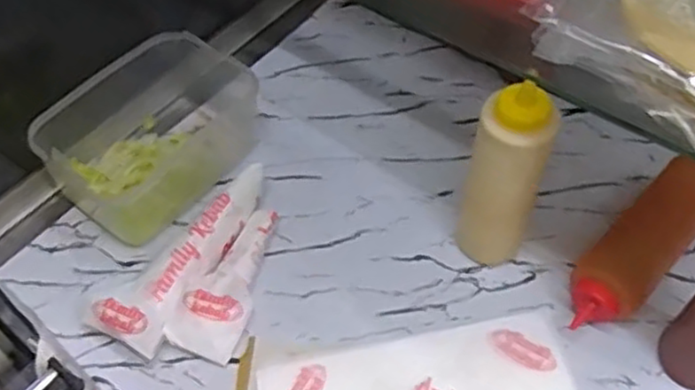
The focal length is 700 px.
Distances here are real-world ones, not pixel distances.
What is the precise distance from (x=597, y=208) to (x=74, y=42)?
2.142 ft

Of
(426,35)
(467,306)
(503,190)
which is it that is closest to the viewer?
(503,190)

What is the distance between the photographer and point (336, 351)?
58.3 cm

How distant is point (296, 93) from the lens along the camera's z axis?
0.756 meters

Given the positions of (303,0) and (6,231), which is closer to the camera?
(6,231)

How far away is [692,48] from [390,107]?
0.407 metres

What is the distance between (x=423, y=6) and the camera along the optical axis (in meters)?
0.806

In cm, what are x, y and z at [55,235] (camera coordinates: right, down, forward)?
(-27.2, 3.8, 65.2)

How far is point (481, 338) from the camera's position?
58.3 centimetres

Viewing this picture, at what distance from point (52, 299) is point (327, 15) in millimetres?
443

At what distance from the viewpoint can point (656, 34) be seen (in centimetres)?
37.0

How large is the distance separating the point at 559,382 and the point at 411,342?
0.122 meters

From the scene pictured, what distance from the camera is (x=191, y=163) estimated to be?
0.656m

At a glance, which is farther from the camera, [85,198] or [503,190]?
[85,198]

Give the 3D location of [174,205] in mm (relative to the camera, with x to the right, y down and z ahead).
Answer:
(-162, 10, 653)

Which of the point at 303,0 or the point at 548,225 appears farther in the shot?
the point at 303,0

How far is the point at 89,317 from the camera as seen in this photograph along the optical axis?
59.1cm

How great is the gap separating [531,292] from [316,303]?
0.189 metres

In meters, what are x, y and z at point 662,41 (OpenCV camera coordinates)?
(0.166, -0.081, 0.370)

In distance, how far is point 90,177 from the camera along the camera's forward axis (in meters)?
0.671

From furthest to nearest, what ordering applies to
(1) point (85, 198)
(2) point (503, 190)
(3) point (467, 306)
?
(1) point (85, 198) → (3) point (467, 306) → (2) point (503, 190)

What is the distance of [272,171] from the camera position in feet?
2.247

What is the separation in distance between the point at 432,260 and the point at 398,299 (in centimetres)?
5.1
